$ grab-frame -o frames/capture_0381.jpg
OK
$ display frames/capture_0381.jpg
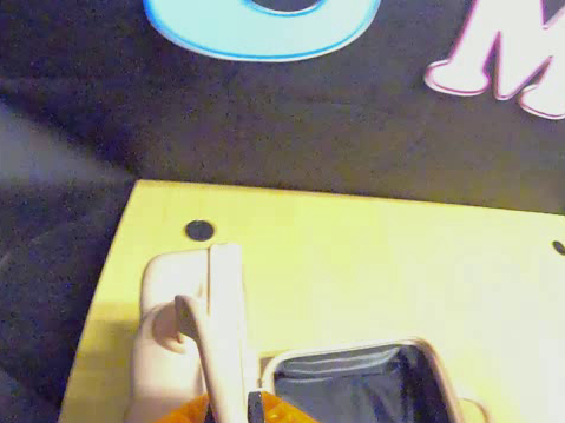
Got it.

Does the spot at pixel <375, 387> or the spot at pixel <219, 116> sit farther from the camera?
the spot at pixel <219, 116>
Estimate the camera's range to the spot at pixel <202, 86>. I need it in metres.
0.483 meters
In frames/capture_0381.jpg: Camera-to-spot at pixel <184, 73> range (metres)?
0.462 meters
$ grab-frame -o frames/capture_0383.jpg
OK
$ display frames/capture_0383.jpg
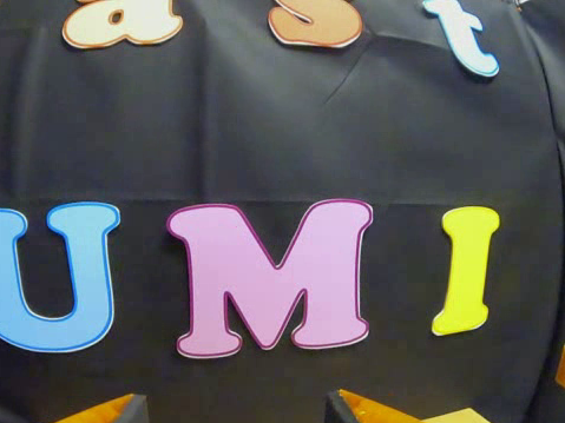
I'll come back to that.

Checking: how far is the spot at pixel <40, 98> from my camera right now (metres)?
0.552 meters
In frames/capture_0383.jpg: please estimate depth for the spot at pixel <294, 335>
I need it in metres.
0.630 meters
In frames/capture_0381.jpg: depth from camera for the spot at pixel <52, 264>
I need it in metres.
0.615 meters
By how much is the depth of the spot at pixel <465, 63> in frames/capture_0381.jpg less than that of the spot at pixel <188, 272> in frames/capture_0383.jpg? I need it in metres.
0.147 meters
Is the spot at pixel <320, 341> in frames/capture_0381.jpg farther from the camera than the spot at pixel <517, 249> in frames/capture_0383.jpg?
nope
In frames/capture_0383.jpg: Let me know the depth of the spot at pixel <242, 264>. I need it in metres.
0.618 meters
